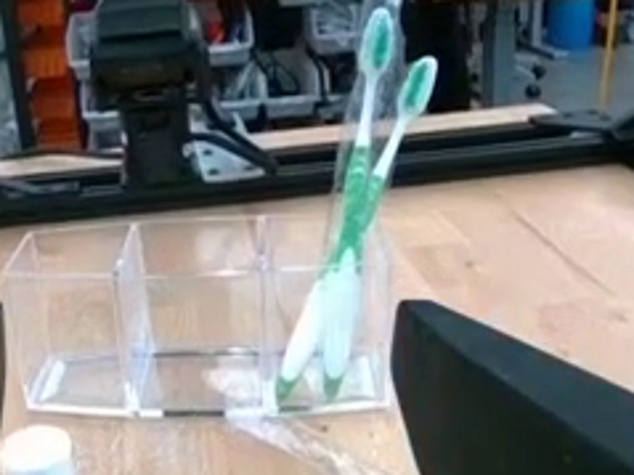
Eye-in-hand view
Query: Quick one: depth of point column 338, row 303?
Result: In camera coordinates, point column 338, row 303 has a depth of 0.412 meters.
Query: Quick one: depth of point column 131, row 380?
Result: In camera coordinates, point column 131, row 380 has a depth of 0.431 meters.
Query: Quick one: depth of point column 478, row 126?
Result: In camera coordinates, point column 478, row 126 has a depth of 0.779 meters.
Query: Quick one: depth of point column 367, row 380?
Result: In camera coordinates, point column 367, row 380 has a depth of 0.442 meters.
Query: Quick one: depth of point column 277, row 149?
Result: In camera coordinates, point column 277, row 149 has a depth of 0.737 meters.
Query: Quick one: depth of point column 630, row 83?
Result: In camera coordinates, point column 630, row 83 has a depth of 3.798 meters.
